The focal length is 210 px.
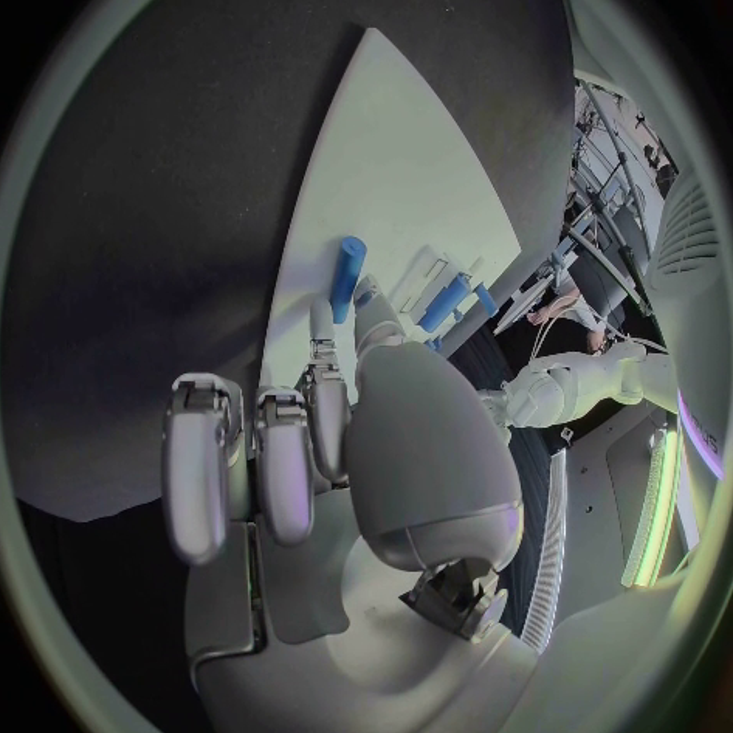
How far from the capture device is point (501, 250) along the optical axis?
24.3 centimetres

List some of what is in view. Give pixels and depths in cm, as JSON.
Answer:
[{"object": "peg", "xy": [347, 276], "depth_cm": 11.1}, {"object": "board", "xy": [383, 166], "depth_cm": 8.5}]

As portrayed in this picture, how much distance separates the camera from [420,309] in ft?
0.666

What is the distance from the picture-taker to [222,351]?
0.119 meters

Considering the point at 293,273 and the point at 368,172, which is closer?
the point at 368,172

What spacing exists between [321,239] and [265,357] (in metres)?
0.085

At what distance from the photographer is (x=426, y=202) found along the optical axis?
117 millimetres

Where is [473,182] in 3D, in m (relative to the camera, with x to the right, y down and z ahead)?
(0.080, -0.109, 0.121)

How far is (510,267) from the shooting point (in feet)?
1.127

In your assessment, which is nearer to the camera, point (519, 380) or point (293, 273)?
point (293, 273)

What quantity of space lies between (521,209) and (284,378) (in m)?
0.313

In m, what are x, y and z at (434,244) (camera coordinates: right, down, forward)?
(0.056, -0.080, 0.157)

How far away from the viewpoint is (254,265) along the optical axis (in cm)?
9.2

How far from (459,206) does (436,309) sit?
8.5 cm

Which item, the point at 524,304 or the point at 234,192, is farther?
the point at 524,304

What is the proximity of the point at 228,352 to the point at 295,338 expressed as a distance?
4.9 centimetres

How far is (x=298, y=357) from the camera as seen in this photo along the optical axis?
172 millimetres

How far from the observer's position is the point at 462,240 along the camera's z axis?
175mm
